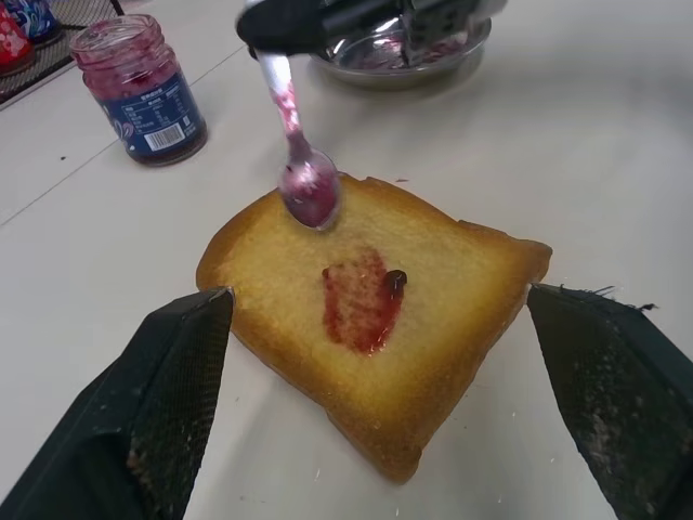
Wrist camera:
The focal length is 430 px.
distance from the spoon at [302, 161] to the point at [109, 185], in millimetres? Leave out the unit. 176
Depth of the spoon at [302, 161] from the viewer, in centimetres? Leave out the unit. 19.3
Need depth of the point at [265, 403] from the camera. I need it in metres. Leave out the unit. 0.176
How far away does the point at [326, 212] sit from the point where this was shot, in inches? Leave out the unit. 7.9
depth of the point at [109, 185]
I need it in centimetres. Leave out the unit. 29.4
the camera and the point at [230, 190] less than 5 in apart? No.
